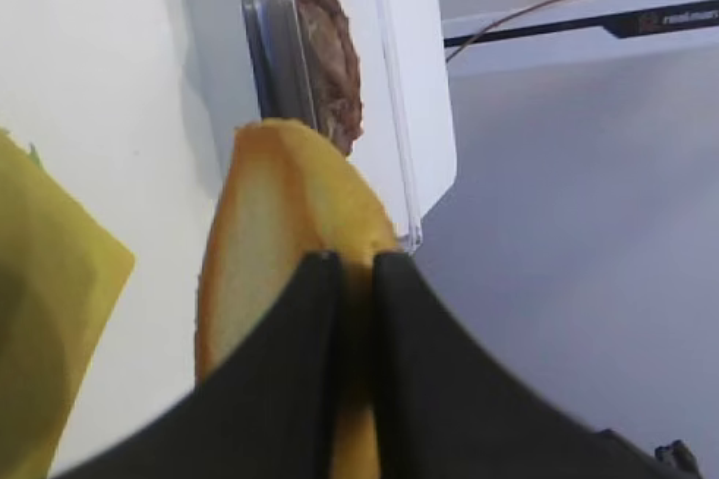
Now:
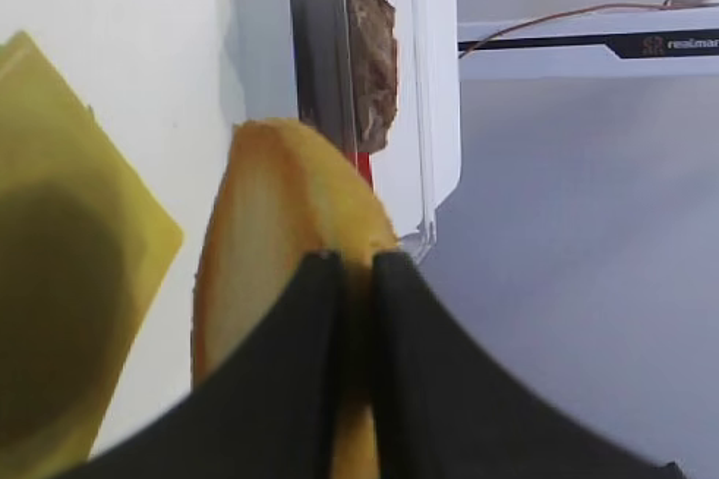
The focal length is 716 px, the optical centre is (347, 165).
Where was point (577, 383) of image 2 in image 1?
[609, 366]
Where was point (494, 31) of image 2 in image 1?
[489, 23]
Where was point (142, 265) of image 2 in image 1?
[93, 292]
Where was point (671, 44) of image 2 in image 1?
[666, 20]
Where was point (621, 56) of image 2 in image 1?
[618, 36]
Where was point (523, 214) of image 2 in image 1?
[539, 202]
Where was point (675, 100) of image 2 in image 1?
[683, 74]
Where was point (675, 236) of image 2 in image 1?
[695, 211]
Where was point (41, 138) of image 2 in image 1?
out of view
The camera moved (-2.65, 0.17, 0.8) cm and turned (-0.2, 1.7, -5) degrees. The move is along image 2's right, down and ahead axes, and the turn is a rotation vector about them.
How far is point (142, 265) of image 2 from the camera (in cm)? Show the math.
Match in image 1: (93, 292)
Lens distortion: small
Corrected for the turn = (93, 292) rotated by (0.2, -1.7, 5) degrees = (59, 267)
Disparity in x = 59 - 142 = -83 px
Pixels from centre = 59 - 347 = -288 px
Depth = (focal length * move right - pixels from centre * move ahead) / disparity = (716 * (-2.65) - (-288) * 0.8) / (-83) = (-1897.4 - (-230.4)) / (-83) = -1667 / (-83) = 20.1 cm
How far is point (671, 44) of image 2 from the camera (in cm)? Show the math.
Match in image 1: (666, 20)
Lens distortion: small
Corrected for the turn = (666, 20) rotated by (0.2, -1.7, 5) degrees = (652, 46)
Disparity in x = 652 - 671 = -19 px
Pixels from centre = 652 - 347 = 305 px
Depth = (focal length * move right - pixels from centre * move ahead) / disparity = (716 * (-2.65) - 305 * 0.8) / (-19) = (-1897.4 - 244) / (-19) = -2141.4 / (-19) = 112.7 cm
